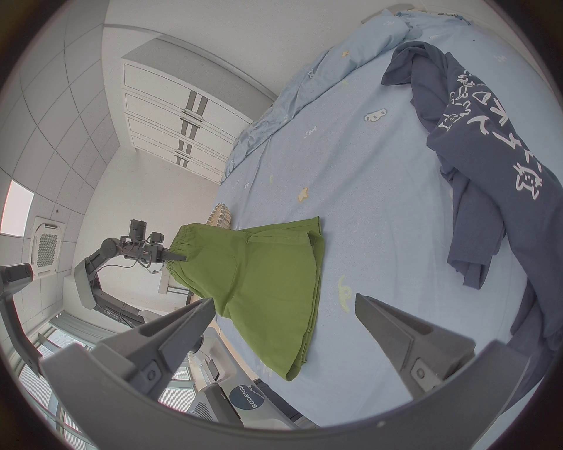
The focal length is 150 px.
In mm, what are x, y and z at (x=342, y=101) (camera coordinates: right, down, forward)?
(180, -361, 346)

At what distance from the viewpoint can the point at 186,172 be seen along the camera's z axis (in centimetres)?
234.8

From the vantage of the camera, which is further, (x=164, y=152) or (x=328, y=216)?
(x=164, y=152)

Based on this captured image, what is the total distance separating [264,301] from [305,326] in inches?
4.44

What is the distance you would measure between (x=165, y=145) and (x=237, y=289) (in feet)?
7.689

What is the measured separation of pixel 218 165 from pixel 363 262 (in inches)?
89.40

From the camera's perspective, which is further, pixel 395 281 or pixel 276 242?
pixel 276 242

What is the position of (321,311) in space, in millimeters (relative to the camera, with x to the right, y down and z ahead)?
(63, 135, 215)

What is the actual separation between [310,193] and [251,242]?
206mm

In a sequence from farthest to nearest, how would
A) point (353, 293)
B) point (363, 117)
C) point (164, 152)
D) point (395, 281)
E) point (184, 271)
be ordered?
1. point (164, 152)
2. point (184, 271)
3. point (363, 117)
4. point (353, 293)
5. point (395, 281)

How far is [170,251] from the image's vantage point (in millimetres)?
404

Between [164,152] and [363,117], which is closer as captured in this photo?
[363,117]

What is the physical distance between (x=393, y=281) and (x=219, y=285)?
1.301 feet

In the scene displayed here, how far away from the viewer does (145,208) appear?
7.233 feet

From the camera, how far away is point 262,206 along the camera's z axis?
1.646 ft

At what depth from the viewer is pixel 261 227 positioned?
1.379 ft

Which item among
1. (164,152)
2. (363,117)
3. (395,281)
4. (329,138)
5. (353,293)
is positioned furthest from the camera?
(164,152)

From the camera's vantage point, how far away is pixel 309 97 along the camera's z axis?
0.492 metres

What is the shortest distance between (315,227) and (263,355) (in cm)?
25.8

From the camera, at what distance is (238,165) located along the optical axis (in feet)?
3.497

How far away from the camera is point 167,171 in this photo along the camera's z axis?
2.204 meters

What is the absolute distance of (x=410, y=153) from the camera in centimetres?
17.5

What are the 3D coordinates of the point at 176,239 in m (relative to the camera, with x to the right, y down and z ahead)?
(-0.334, 0.045, 0.428)
